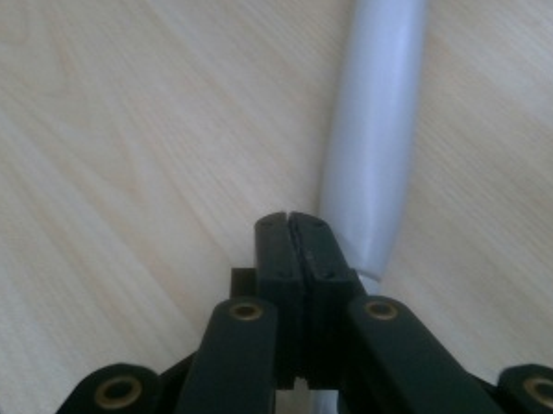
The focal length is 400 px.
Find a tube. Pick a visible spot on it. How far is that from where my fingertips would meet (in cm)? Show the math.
Where the fingertips would meet: at (282, 241), depth: about 11.2 cm
Tube: at (372, 126), depth: about 12.8 cm
Ahead = object depth - fingertip depth = 12.8 - 11.2 = 1.6 cm
Right of the fingertips: about 3.0 cm
Down from the fingertips: about -3.6 cm
Total distance = sqrt(ahead^2 + right^2 + down^2) = sqrt(1.6^2 + 3.0^2 + (-3.6)^2) = 5.0 cm
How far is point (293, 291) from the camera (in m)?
0.075
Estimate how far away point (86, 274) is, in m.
0.119
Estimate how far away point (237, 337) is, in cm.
6.3
